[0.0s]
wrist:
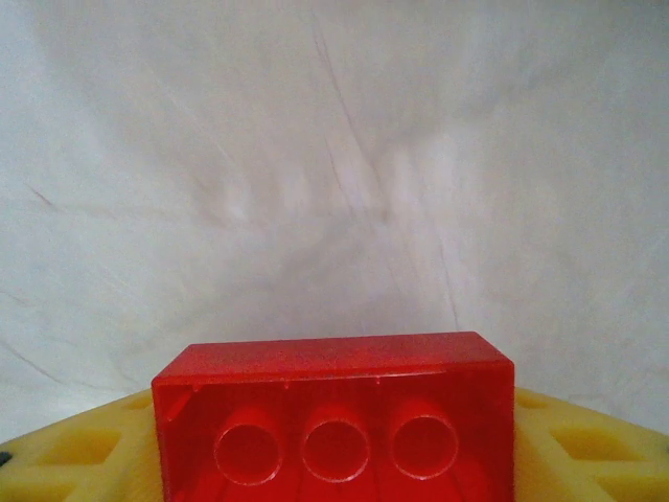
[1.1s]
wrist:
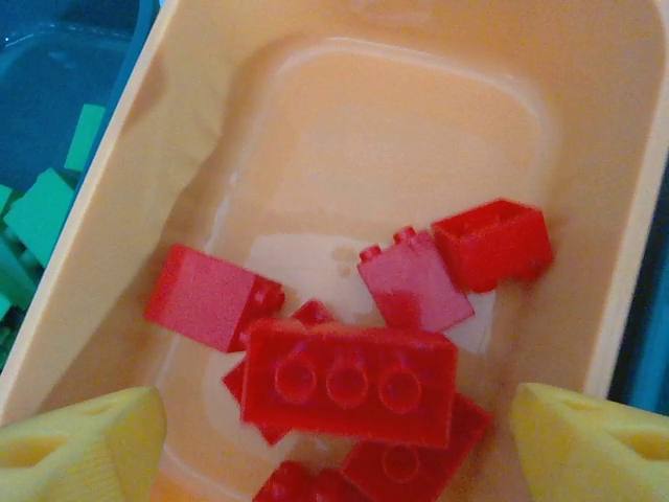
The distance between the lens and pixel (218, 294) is 15.4 cm.
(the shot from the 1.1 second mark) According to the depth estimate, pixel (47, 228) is 17.7 cm from the camera.
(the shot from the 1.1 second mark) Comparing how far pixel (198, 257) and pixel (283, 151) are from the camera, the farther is pixel (283, 151).
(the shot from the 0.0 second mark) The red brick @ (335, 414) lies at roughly 7.1 cm from the camera.
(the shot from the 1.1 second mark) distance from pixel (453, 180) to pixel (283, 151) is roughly 7.9 cm
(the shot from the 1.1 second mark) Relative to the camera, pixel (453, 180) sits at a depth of 17.9 cm.
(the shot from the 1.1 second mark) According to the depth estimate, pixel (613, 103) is 12.7 cm from the camera.
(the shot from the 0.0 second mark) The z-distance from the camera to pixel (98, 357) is 11.7 cm.
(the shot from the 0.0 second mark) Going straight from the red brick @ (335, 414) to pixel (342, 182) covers 6.6 cm.
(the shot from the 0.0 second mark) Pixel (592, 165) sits 11.7 cm from the camera.
